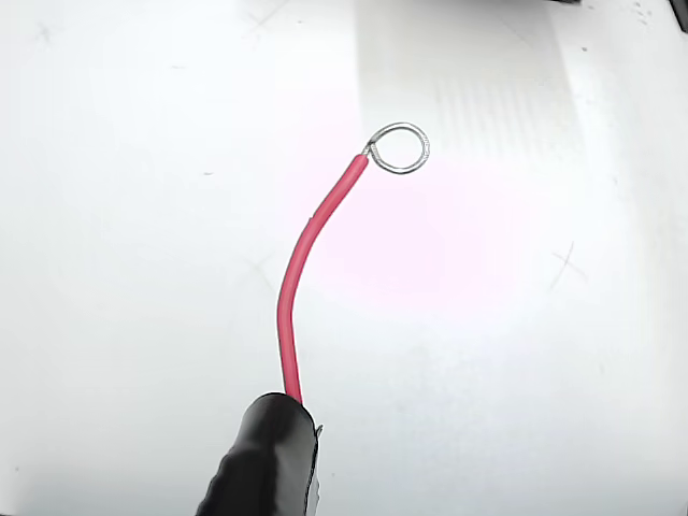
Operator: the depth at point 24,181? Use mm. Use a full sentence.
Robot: The z-distance from the camera to point 24,181 is 261 mm.
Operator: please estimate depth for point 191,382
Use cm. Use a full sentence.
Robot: Along the camera's viewing axis, point 191,382 is 23.1 cm out.
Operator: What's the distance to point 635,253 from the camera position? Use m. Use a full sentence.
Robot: Measured from the camera, point 635,253 is 0.258 m away.
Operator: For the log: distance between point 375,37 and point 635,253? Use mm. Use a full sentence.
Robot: The direct distance between point 375,37 and point 635,253 works out to 137 mm.
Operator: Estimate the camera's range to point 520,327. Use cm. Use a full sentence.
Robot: The distance from the camera to point 520,327 is 24.4 cm.
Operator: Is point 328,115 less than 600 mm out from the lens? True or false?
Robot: True.
